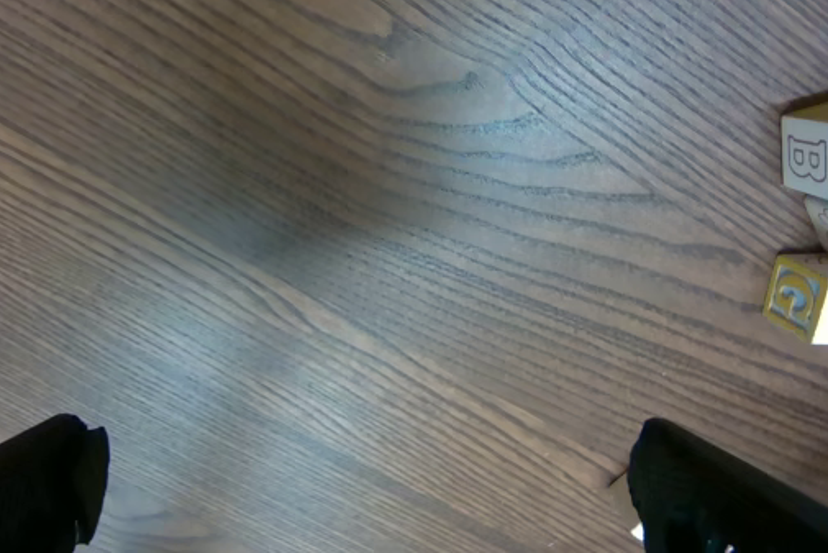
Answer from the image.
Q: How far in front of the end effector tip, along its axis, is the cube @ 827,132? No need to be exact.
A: 5 inches
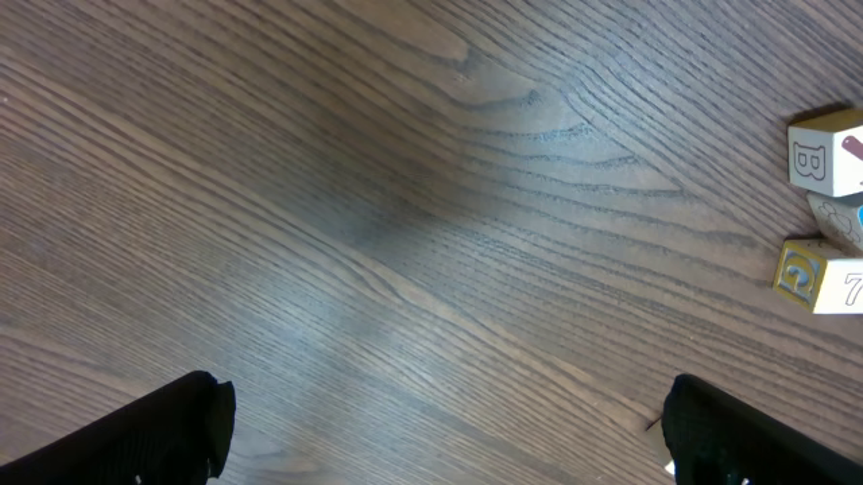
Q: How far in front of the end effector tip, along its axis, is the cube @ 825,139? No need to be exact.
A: 5 inches
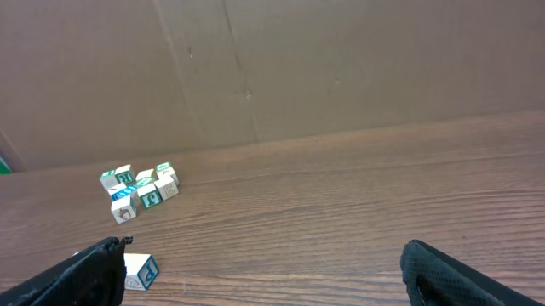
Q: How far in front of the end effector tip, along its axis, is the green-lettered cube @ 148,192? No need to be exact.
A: 13 inches
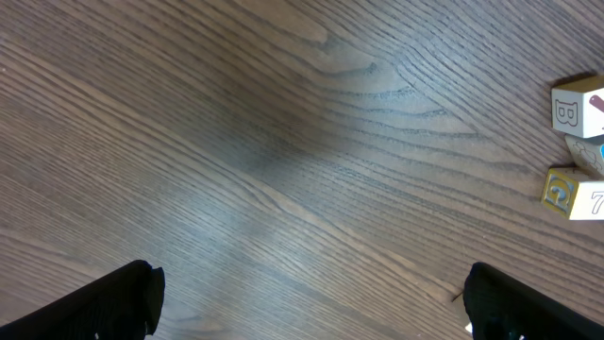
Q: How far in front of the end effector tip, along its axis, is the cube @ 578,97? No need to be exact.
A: 5 inches
